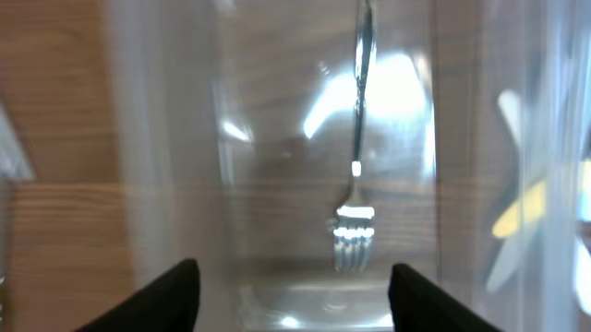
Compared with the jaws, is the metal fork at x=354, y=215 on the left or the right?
right
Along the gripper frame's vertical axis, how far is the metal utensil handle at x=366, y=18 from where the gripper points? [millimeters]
You'd move 74 mm up.
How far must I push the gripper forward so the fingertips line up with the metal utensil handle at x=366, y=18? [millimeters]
Close to 171 mm.
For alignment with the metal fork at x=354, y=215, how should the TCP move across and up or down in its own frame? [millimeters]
It's 45 mm right and 63 mm down in the gripper's frame.
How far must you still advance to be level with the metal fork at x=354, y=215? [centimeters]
12.1 cm from the fingertips.
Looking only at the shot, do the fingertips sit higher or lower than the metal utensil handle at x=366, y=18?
In the shot, the fingertips appear lower than the metal utensil handle at x=366, y=18.
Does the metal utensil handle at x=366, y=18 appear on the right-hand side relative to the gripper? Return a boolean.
true
